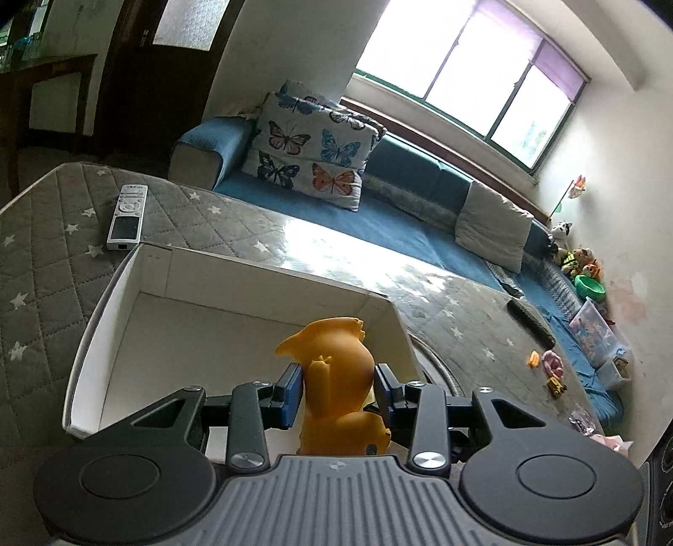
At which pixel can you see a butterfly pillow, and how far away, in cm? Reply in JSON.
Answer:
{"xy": [311, 147], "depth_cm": 143.9}

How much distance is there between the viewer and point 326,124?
1.407 metres

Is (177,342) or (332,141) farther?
(332,141)

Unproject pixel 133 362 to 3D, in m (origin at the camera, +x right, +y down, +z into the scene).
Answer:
(-0.183, 0.062, 0.226)

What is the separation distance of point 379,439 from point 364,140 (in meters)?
1.623

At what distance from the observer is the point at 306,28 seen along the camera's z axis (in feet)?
4.280

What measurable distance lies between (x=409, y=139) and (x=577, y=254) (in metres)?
1.605

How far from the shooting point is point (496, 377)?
1.469ft

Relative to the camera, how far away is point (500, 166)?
2415 mm

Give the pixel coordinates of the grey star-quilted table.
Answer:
(51, 260)

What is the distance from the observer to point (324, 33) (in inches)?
52.84

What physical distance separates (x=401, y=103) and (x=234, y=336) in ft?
8.173

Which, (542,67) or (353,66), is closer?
(353,66)

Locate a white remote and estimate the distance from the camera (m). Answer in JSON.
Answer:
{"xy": [126, 218], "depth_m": 0.340}

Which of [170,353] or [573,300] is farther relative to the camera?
[573,300]

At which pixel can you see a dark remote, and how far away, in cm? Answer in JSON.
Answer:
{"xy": [531, 323], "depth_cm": 64.3}

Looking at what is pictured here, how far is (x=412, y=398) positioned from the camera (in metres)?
0.103

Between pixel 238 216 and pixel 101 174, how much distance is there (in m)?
0.287

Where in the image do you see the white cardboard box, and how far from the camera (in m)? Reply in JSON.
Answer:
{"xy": [126, 302], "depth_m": 0.235}

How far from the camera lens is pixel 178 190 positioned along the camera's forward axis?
0.462m

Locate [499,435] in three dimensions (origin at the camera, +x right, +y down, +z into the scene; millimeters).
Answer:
(39, 35, 63)

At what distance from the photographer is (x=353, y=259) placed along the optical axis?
52.7cm
